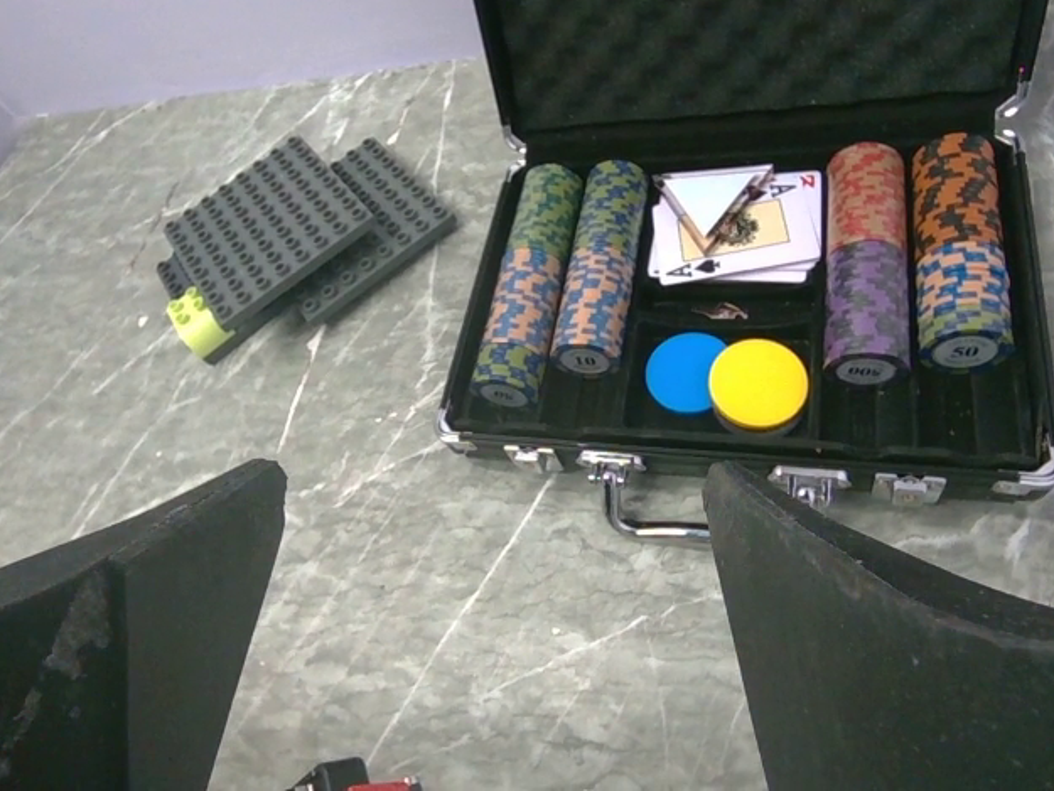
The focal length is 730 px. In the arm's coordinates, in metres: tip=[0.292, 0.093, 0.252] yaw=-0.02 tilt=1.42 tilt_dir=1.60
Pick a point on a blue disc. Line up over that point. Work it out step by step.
Blue disc: at (677, 368)
Going straight down, the gripper lands at: (670, 672)
Gap right in the picture ≈ 0.022 m
Gap up in the picture ≈ 0.157 m
Picture right, in the arm's axes = (cos(yaw), sin(yaw)) = (cos(-0.02), sin(-0.02)) = (1.000, -0.020)
Picture up, in the arm's axes = (-sin(yaw), cos(yaw)) = (0.020, 1.000)
Move = gap right × picture right + gap up × picture up = 0.022 × (1.000, -0.020) + 0.157 × (0.020, 1.000) = (0.025, 0.157) m
Goal = tip + move = (0.292, 0.093) + (0.025, 0.157) = (0.317, 0.250) m
Distance to move = √(0.025² + 0.157²) = 0.159 m
Lined up before moving (within 0.02 m)? 0.159 ≥ 0.02, so no
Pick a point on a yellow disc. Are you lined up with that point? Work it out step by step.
Yellow disc: at (756, 373)
Going straight down, the gripper lands at: (670, 672)
Gap right in the picture ≈ 0.063 m
Gap up in the picture ≈ 0.141 m
Picture right, in the arm's axes = (cos(yaw), sin(yaw)) = (cos(-0.02), sin(-0.02)) = (1.000, -0.020)
Picture up, in the arm's axes = (-sin(yaw), cos(yaw)) = (0.020, 1.000)
Move = gap right × picture right + gap up × picture up = 0.063 × (1.000, -0.020) + 0.141 × (0.020, 1.000) = (0.066, 0.140) m
Goal = tip + move = (0.292, 0.093) + (0.066, 0.140) = (0.358, 0.233) m
Distance to move = √(0.066² + 0.140²) = 0.155 m
Lined up (within 0.02 m)? 0.155 ≥ 0.02, so no
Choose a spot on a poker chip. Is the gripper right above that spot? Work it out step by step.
Poker chip: at (513, 356)
Going straight down, the gripper lands at: (670, 672)
Gap right in the picture ≈ -0.063 m
Gap up in the picture ≈ 0.161 m
Picture right, in the arm's axes = (cos(yaw), sin(yaw)) = (cos(-0.02), sin(-0.02)) = (1.000, -0.020)
Picture up, in the arm's axes = (-sin(yaw), cos(yaw)) = (0.020, 1.000)
Move = gap right × picture right + gap up × picture up = -0.063 × (1.000, -0.020) + 0.161 × (0.020, 1.000) = (-0.060, 0.162) m
Goal = tip + move = (0.292, 0.093) + (-0.060, 0.162) = (0.232, 0.255) m
Distance to move = √((-0.060)² + 0.162²) = 0.173 m
Lined up (within 0.02 m)? 0.173 ≥ 0.02, so no
